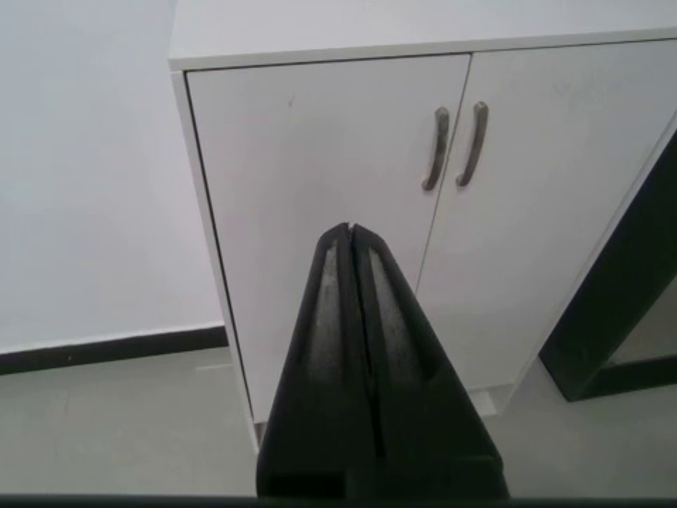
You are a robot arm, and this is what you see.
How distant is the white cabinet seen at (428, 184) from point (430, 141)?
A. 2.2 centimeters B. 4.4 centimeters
B
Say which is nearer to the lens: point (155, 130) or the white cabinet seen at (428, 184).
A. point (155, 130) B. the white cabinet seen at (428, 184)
B
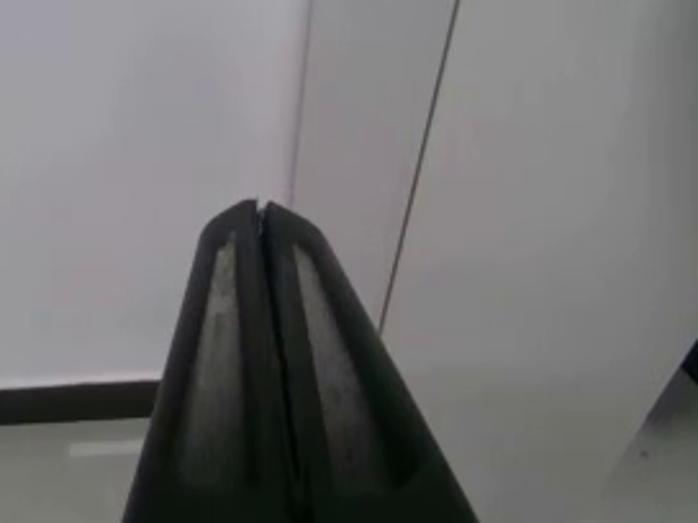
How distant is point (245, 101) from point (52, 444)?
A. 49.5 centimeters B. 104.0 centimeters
A
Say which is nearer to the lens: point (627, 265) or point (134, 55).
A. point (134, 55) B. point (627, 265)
B
